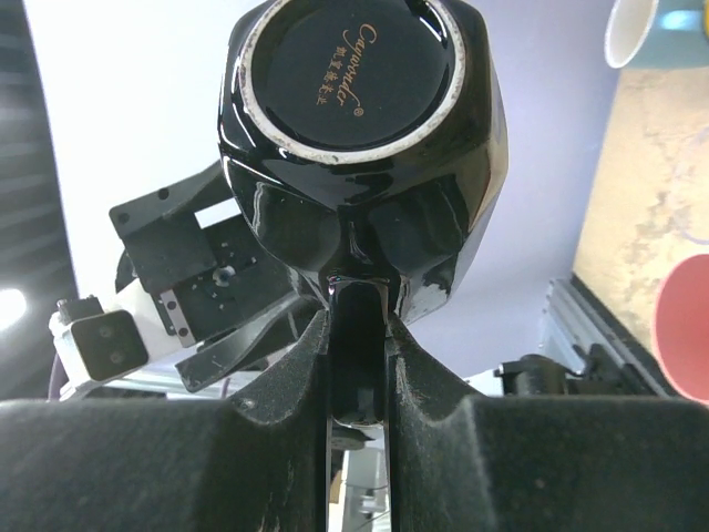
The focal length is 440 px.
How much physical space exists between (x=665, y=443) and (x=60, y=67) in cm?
92.3

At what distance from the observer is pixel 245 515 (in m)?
0.04

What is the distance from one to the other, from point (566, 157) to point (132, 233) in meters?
0.64

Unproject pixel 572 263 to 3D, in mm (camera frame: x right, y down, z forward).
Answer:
(366, -15, 752)

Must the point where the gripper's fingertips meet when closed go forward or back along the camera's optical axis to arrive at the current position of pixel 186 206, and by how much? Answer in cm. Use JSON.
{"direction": "forward", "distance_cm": 12.9}

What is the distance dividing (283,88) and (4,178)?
8.384 ft

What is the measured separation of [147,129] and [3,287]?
6.310 ft

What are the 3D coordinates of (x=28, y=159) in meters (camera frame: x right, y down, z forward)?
(-1.634, -0.553, 2.102)

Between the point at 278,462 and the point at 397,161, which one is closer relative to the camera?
the point at 278,462

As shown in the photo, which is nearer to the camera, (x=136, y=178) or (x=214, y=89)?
(x=214, y=89)

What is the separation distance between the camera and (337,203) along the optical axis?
9.2cm

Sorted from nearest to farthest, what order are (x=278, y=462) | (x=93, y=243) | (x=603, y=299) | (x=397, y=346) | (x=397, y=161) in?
1. (x=278, y=462)
2. (x=397, y=161)
3. (x=397, y=346)
4. (x=603, y=299)
5. (x=93, y=243)

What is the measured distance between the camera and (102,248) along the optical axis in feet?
2.73

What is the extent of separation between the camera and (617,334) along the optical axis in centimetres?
57.8

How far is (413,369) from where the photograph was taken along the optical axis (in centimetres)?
9.2

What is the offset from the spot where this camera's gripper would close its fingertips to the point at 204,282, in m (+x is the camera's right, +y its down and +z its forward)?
(-0.110, -0.009, 0.157)

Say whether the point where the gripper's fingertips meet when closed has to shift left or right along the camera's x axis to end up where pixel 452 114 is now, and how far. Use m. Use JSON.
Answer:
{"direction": "right", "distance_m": 0.019}

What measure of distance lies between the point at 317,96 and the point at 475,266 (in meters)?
0.72

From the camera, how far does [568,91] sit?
647mm

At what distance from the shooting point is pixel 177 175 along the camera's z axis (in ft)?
2.48

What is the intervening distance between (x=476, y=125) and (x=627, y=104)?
634 millimetres

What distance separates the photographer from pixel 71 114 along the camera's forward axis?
737 mm

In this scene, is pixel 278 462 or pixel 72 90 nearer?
pixel 278 462

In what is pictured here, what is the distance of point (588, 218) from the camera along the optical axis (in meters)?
0.68

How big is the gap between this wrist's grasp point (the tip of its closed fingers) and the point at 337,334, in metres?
0.04

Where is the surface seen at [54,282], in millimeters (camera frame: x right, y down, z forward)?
(-1676, 55, 2345)

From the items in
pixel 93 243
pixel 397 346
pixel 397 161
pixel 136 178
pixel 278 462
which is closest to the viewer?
pixel 278 462
